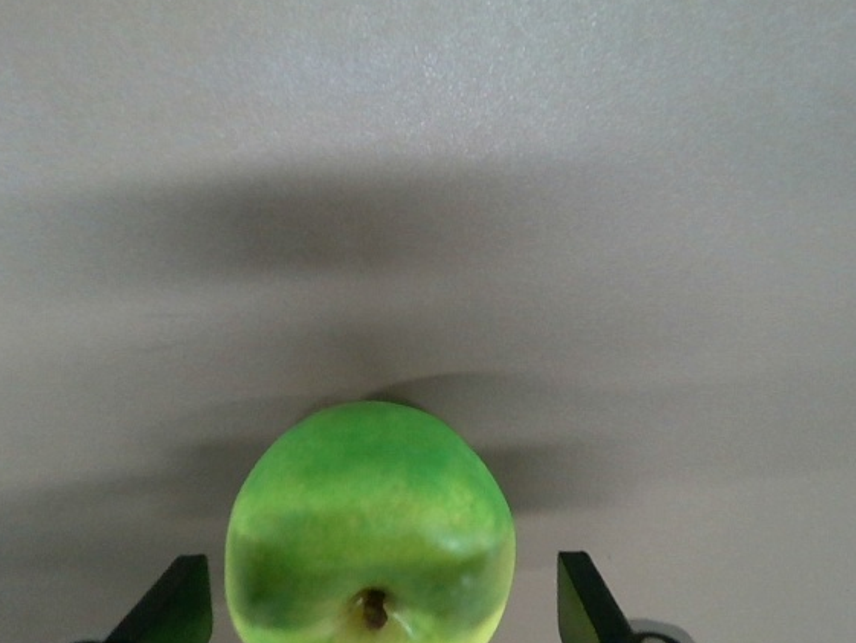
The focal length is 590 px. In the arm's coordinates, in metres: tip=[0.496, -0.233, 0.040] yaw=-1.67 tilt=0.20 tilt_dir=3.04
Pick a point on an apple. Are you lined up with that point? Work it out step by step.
Apple: pixel (370, 549)
Spot straight below the gripper: (384, 564)
Error right in the image ≈ -0.003 m
Error up in the image ≈ 0.017 m
Image right, in the arm's axes = (cos(yaw), sin(yaw)) = (cos(-1.67), sin(-1.67)) = (-0.099, -0.995)
Image up, in the arm's axes = (-sin(yaw), cos(yaw)) = (0.995, -0.099)
Move = error right × image right + error up × image up = -0.003 × (-0.099, -0.995) + 0.017 × (0.995, -0.099) = (0.017, 0.001) m
New position = tip + move = (0.496, -0.233) + (0.017, 0.001) = (0.513, -0.232) m
Length of the move = √(0.017² + 0.001²) = 0.017 m
Lined up (within 0.02 m)? 0.017 < 0.02, so yes
